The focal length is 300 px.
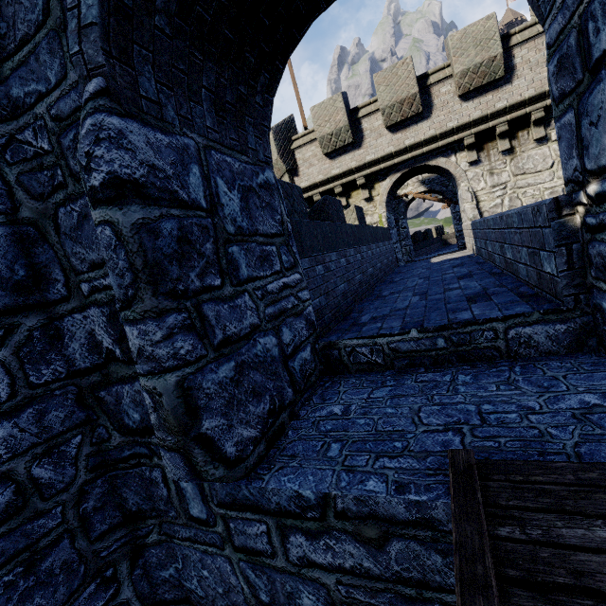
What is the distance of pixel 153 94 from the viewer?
2219mm

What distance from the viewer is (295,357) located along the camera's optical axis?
3.40 metres

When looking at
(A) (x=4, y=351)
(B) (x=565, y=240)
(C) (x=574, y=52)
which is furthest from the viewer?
(B) (x=565, y=240)

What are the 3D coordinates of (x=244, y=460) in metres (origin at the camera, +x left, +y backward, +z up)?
(0.46, -2.37, -1.23)

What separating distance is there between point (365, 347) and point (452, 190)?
18.4 metres

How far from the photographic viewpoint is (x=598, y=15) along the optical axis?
6.07 feet

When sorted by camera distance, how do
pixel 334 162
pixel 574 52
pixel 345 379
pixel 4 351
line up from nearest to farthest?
1. pixel 574 52
2. pixel 4 351
3. pixel 345 379
4. pixel 334 162

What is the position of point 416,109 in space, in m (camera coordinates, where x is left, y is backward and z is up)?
(-4.04, -10.82, 6.91)

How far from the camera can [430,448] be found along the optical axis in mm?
2186

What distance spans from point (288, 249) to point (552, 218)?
2650mm

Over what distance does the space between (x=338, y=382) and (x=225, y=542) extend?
1917 mm

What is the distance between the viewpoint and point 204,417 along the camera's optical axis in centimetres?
213

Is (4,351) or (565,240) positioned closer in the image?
(4,351)

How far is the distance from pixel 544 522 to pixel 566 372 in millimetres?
1704

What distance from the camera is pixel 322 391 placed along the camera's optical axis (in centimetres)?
360

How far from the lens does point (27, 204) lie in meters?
2.57

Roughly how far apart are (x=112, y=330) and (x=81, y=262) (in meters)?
0.62

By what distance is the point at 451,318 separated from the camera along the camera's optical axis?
11.7 feet

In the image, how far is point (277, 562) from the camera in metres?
2.38

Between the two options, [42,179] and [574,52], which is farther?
[42,179]

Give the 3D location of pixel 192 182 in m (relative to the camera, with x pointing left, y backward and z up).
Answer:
(0.89, -2.44, 0.97)

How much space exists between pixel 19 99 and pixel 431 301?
5.08m
